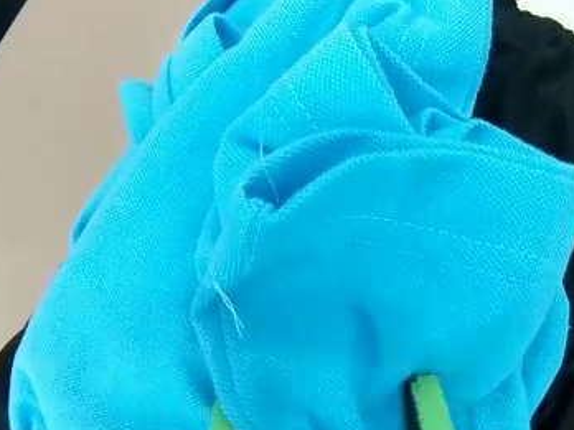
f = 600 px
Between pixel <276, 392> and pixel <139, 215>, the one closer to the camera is pixel <276, 392>.
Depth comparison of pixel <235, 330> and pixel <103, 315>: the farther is pixel <103, 315>.
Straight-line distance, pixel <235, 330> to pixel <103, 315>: 4 cm.
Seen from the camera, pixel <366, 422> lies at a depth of 13 cm.
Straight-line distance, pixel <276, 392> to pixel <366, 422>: 2 cm.
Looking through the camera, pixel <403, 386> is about 13 cm away.
